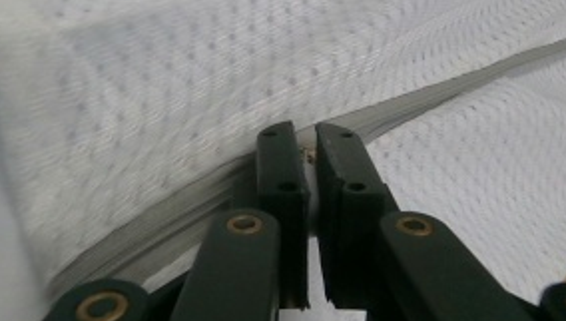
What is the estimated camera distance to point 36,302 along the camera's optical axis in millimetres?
85

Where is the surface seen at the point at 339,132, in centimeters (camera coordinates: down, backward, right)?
(-0.7, -10.6, 1.4)

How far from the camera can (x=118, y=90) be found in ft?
0.32

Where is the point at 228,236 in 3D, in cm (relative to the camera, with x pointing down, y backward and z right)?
(1.3, -7.2, -0.9)

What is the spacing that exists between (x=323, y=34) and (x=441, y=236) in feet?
0.33

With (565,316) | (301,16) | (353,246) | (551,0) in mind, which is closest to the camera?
(565,316)

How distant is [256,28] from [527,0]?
0.529ft

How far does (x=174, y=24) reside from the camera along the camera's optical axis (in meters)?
0.12

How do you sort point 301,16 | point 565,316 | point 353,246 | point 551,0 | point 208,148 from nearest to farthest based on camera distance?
point 565,316 → point 353,246 → point 208,148 → point 301,16 → point 551,0

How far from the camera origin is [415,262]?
0.215 feet

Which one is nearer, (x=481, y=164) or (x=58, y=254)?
(x=58, y=254)

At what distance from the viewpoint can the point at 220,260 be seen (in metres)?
0.07

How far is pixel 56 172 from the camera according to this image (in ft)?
0.29

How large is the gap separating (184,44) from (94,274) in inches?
2.36

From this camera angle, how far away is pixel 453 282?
0.06 m

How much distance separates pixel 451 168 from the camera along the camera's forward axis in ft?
0.53

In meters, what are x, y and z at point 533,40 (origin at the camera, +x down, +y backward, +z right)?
(-0.059, -0.216, 0.124)

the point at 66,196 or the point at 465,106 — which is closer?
the point at 66,196

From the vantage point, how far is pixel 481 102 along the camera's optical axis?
181 millimetres

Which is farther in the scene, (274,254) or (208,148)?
(208,148)

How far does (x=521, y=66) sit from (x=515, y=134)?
1.65 inches

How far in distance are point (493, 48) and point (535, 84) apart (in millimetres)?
31

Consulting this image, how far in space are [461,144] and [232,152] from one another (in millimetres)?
99
